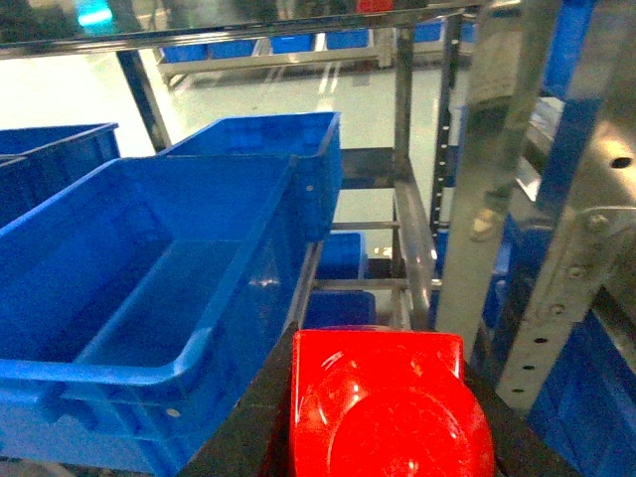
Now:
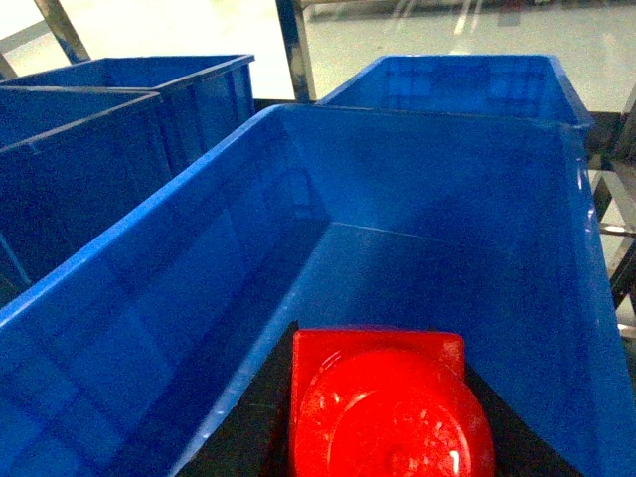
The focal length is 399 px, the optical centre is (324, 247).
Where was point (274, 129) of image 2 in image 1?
[116, 174]
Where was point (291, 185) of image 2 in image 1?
[138, 215]
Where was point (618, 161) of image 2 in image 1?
[396, 180]
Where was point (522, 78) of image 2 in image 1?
[322, 128]
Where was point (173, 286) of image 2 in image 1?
[35, 283]
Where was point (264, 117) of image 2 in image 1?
[108, 166]
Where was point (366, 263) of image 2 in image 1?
[196, 263]
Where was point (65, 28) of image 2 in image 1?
out of view
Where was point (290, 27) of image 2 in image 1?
[143, 101]
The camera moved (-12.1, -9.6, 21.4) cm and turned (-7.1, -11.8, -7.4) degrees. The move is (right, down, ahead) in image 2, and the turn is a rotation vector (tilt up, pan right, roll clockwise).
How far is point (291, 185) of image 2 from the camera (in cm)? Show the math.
Same point in image 1: (138, 215)
Lens distortion: small
With the camera's turn undone = (138, 215) rotated by (7.1, 11.8, 7.4) degrees = (236, 151)
Parallax in x = 236 − 291 = -55 px
Pixels from centre = 236 − 324 = -88 px
Depth = (focal length × move right − pixels from centre × move ahead) / parallax = (399 × (-12.1) − (-88) × 21.4) / (-55) = (-4827.9 − (-1883.2)) / (-55) = -2944.7 / (-55) = 53.5 cm
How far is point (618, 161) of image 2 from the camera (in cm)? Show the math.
Same point in image 1: (396, 180)
Lens distortion: small
With the camera's turn undone = (396, 180) rotated by (7.1, 11.8, 7.4) degrees = (501, 138)
Parallax in x = 501 − 618 = -117 px
Pixels from centre = 501 − 324 = 177 px
Depth = (focal length × move right − pixels from centre × move ahead) / parallax = (399 × (-12.1) − 177 × 21.4) / (-117) = (-4827.9 − 3787.8) / (-117) = -8615.7 / (-117) = 73.6 cm
